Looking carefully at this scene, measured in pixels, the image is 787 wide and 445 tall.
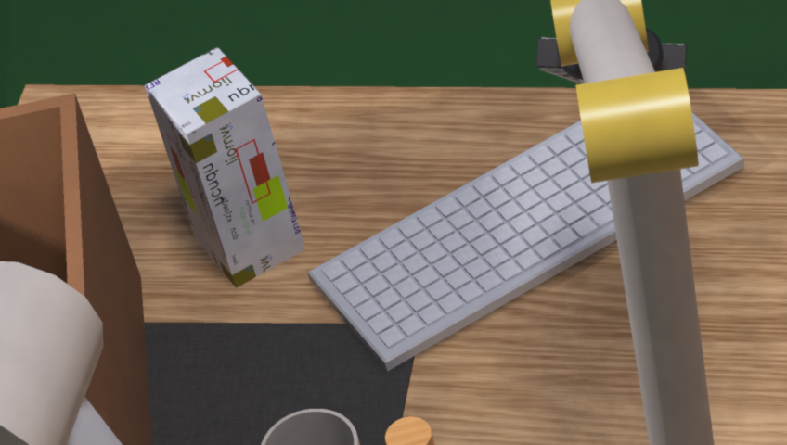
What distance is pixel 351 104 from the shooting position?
2309 mm

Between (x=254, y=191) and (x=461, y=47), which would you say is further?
(x=461, y=47)

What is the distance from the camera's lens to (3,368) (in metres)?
1.529

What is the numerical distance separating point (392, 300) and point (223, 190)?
166mm

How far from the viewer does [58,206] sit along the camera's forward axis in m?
2.111

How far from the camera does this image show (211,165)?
6.809 feet

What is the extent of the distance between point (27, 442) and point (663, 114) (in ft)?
1.465

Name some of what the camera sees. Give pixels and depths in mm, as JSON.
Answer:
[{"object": "keyboard", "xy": [486, 244], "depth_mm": 2131}]

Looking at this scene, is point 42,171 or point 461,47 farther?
point 461,47

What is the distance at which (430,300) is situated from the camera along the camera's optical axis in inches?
82.60

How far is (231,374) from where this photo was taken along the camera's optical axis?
2103 millimetres

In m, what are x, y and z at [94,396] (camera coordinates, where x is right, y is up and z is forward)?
(-0.217, -0.126, 1.852)

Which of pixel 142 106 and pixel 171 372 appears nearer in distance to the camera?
pixel 171 372

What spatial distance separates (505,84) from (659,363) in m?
2.132

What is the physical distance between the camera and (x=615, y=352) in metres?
2.051

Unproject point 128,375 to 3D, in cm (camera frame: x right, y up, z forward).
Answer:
(-20.9, -12.1, 201.3)

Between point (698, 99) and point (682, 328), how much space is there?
0.793 meters

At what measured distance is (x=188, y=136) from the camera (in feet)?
6.708
